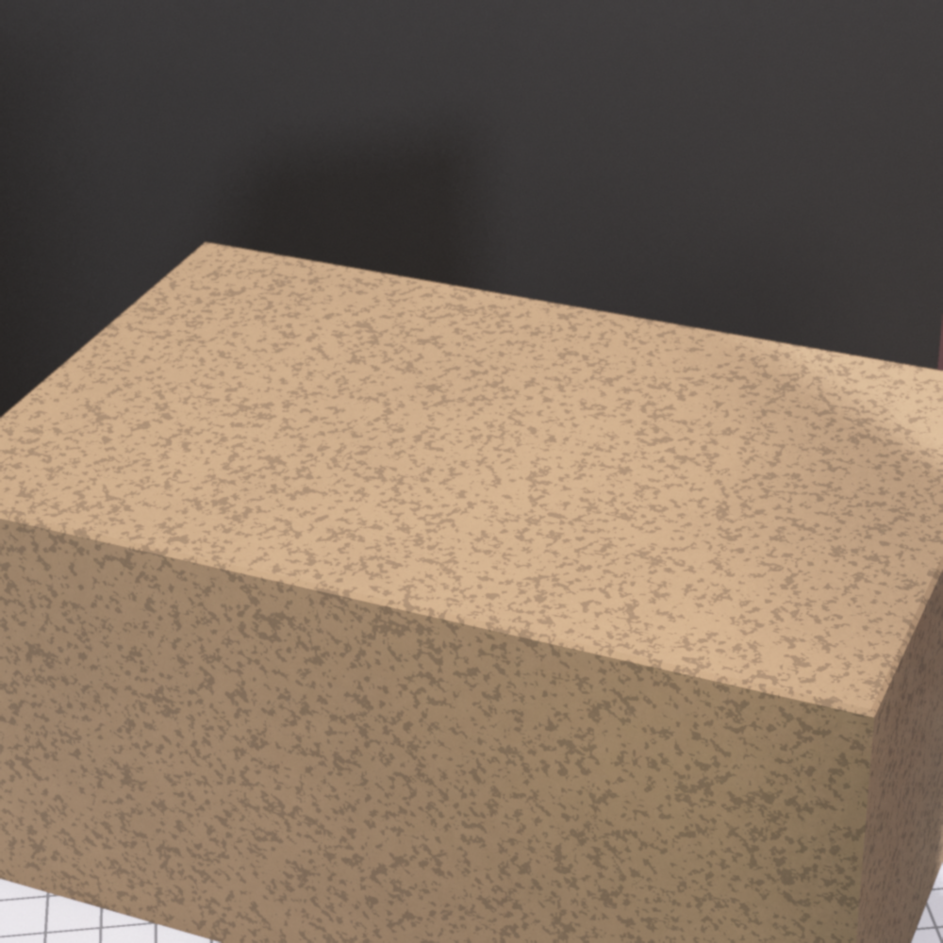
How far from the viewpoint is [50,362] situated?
2.909 feet

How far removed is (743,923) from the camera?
40.2cm

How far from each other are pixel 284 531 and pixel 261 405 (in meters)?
0.045

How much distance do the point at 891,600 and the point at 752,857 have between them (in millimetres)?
48

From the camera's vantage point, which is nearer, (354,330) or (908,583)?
(908,583)

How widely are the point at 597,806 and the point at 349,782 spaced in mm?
47

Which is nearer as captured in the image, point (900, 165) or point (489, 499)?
point (489, 499)

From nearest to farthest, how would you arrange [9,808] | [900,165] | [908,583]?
1. [908,583]
2. [9,808]
3. [900,165]

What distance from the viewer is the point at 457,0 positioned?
831 mm

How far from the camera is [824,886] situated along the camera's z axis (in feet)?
1.283

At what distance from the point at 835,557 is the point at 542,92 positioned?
0.471m

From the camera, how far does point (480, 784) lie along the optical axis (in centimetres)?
41.0

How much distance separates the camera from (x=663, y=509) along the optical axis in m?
0.421

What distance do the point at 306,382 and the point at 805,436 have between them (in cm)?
9.7

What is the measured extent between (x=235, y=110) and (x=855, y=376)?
0.428 m

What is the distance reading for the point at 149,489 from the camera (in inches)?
16.96

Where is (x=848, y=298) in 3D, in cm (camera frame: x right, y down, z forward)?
(14.3, -6.6, 90.9)

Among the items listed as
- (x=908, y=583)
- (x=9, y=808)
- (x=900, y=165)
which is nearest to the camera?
(x=908, y=583)

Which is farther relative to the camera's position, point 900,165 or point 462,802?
point 900,165

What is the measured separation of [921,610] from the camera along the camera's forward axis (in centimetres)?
39.4

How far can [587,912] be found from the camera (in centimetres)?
41.5

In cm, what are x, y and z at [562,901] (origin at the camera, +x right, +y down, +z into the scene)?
(1.6, 7.5, 41.6)

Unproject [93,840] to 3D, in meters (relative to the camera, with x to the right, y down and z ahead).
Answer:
(-0.072, 0.070, 0.458)
